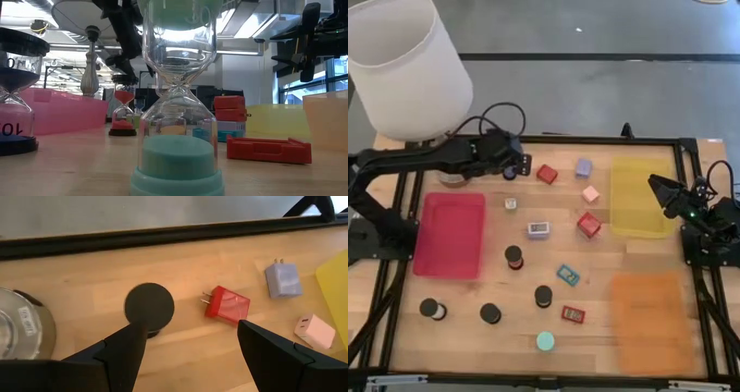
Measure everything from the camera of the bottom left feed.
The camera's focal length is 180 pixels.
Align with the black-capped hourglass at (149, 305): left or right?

left

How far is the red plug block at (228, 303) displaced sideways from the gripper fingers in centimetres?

6.6 cm to the right

